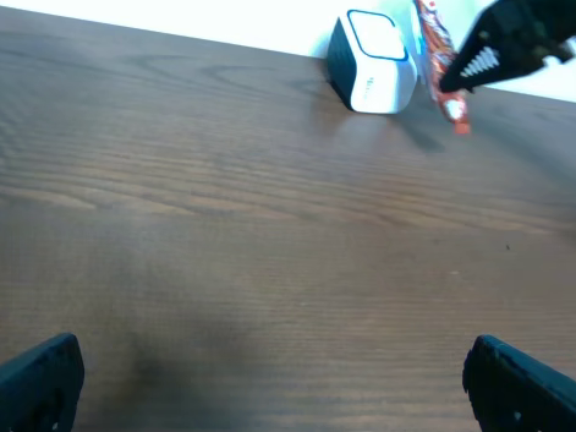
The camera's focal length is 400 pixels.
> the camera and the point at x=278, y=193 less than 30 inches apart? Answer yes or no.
Yes
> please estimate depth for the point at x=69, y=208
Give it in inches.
11.4 inches
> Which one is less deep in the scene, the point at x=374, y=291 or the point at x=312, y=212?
The point at x=374, y=291
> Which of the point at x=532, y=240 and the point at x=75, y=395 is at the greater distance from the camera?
The point at x=532, y=240
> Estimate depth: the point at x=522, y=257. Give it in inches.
15.0 inches
